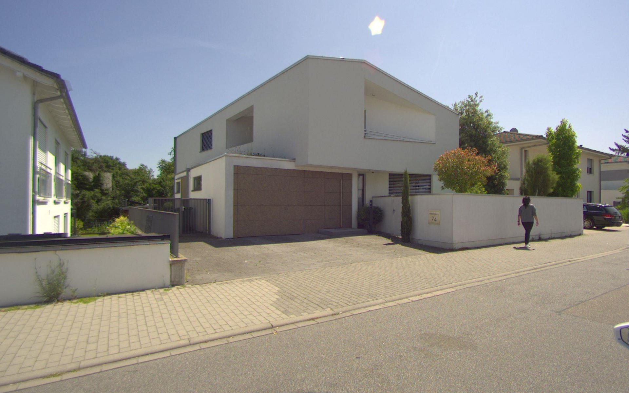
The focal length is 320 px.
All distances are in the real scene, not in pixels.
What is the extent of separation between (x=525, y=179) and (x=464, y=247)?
6838 mm

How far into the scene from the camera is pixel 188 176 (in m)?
16.0

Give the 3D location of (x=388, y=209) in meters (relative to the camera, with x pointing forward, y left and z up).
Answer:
(13.61, -3.03, -0.44)

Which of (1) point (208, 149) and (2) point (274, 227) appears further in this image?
(1) point (208, 149)

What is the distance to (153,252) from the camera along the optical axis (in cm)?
567

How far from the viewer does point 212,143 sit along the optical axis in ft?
60.2

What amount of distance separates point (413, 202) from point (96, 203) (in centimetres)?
3640

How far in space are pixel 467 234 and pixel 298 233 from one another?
6.12m

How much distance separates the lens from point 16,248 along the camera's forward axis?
4.72m

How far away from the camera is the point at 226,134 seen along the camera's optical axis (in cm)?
1743

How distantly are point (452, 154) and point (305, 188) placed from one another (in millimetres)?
6302

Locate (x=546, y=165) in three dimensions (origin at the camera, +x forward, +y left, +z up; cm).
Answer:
(1438, -1025, 142)

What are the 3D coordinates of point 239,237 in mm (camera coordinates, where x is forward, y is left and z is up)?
(11268, 2696, -1294)

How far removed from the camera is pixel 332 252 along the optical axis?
9039 mm

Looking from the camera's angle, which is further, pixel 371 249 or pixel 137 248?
pixel 371 249

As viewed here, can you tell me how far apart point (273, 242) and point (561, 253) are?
28.4 feet

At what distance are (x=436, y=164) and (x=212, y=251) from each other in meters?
9.78

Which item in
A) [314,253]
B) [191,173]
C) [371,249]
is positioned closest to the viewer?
[314,253]

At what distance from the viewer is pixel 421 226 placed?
1131cm

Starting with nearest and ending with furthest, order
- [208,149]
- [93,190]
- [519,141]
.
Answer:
[208,149], [519,141], [93,190]

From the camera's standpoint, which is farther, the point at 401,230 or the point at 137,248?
the point at 401,230

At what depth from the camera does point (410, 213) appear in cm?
1187

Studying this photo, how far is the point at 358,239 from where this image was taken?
36.8 feet
